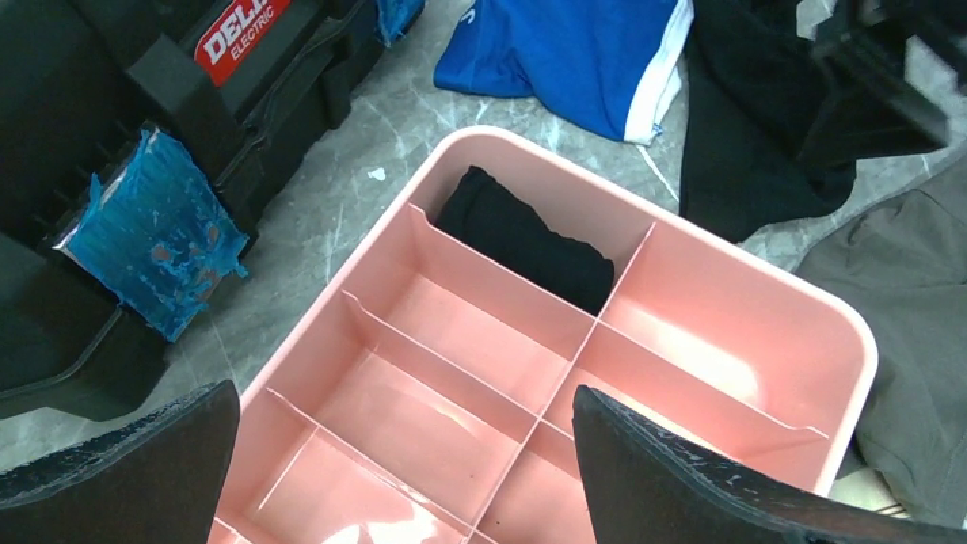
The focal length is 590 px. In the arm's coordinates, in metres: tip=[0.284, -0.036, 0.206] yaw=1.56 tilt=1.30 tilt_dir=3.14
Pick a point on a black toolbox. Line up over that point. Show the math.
Black toolbox: pixel (11, 94)
Spot straight below the gripper: (424, 498)
Offset right in the image ≈ -0.133 m
Offset up in the image ≈ 0.104 m
Image right, in the arm's axes = (cos(yaw), sin(yaw)) = (cos(1.56), sin(1.56)) = (0.011, 1.000)
Image up, in the arm's axes = (-sin(yaw), cos(yaw)) = (-1.000, 0.011)
Move = offset right × image right + offset up × image up = -0.133 × (0.011, 1.000) + 0.104 × (-1.000, 0.011) = (-0.105, -0.132) m
New position = tip + move = (0.284, -0.036) + (-0.105, -0.132) = (0.179, -0.168) m
Distance to move = √((-0.105)² + (-0.132)²) = 0.169 m
Lined up before moving (within 0.02 m)? 0.169 ≥ 0.02, so no
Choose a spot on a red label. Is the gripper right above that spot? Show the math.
Red label: pixel (227, 44)
Spot straight below the gripper: (424, 498)
Offset right in the image ≈ -0.089 m
Offset up in the image ≈ 0.180 m
Image right, in the arm's axes = (cos(yaw), sin(yaw)) = (cos(1.56), sin(1.56)) = (0.011, 1.000)
Image up, in the arm's axes = (-sin(yaw), cos(yaw)) = (-1.000, 0.011)
Move = offset right × image right + offset up × image up = -0.089 × (0.011, 1.000) + 0.180 × (-1.000, 0.011) = (-0.181, -0.087) m
New position = tip + move = (0.284, -0.036) + (-0.181, -0.087) = (0.103, -0.123) m
Distance to move = √((-0.181)² + (-0.087)²) = 0.201 m
Lined up (within 0.02 m)? 0.201 ≥ 0.02, so no
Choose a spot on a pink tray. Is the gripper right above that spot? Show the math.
Pink tray: pixel (402, 539)
Spot straight below the gripper: (424, 498)
Offset right in the image ≈ -0.012 m
Offset up in the image ≈ -0.020 m
Image right, in the arm's axes = (cos(yaw), sin(yaw)) = (cos(1.56), sin(1.56)) = (0.011, 1.000)
Image up, in the arm's axes = (-sin(yaw), cos(yaw)) = (-1.000, 0.011)
Move = offset right × image right + offset up × image up = -0.012 × (0.011, 1.000) + (-0.020) × (-1.000, 0.011) = (0.020, -0.012) m
New position = tip + move = (0.284, -0.036) + (0.020, -0.012) = (0.304, -0.048) m
Distance to move = √(0.020² + (-0.012)²) = 0.023 m
Lined up (within 0.02 m)? 0.023 ≥ 0.02, so no
